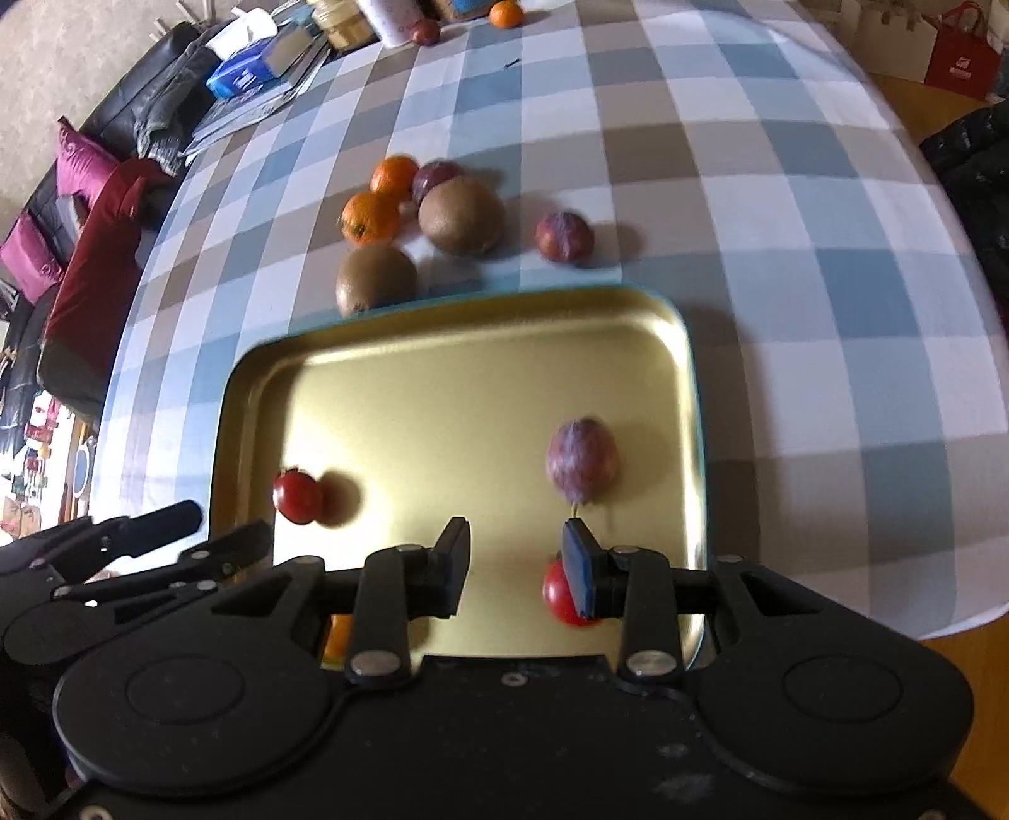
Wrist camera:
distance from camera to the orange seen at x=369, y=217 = 30.4 cm.
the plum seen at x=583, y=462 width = 3.6 cm.
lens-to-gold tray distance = 27.9 cm.
